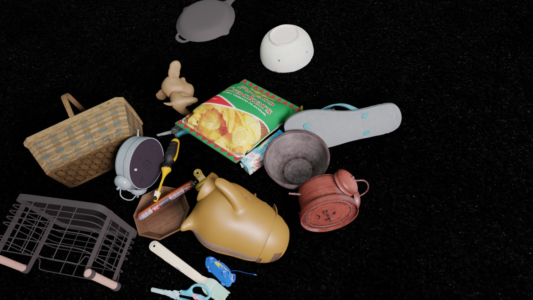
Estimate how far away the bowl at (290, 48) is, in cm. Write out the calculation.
Edge pixels: (260, 48), (313, 48)
Real size ≈ 15.0 cm
Apparent size = 313 - 260 = 53 px
Focal length ≈ 380 px
Depth = focal length · real size / apparent size = 380 · 15.0 / 53 = 107.5 cm
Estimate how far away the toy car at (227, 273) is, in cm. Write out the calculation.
Edge pixels: (208, 256), (256, 275)
Real size ≈ 10.6 cm
Apparent size = √((256 - 208)² + (275 - 256)²) = 52 px
Depth = focal length · real size / apparent size = 380 · 10.6 / 52 = 77.5 cm
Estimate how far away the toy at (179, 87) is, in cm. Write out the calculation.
Edge pixels: (179, 62), (158, 99)
Real size ≈ 11.4 cm
Apparent size = √((179 - 158)² + (99 - 62)²) = 43 px
Depth = focal length · real size / apparent size = 380 · 11.4 / 43 = 100.7 cm
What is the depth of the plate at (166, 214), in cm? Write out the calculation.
Edge pixels: (133, 213), (187, 213)
Real size ≈ 12.3 cm
Apparent size = 187 - 133 = 54 px
Depth = focal length · real size / apparent size = 380 · 12.3 / 54 = 86.6 cm
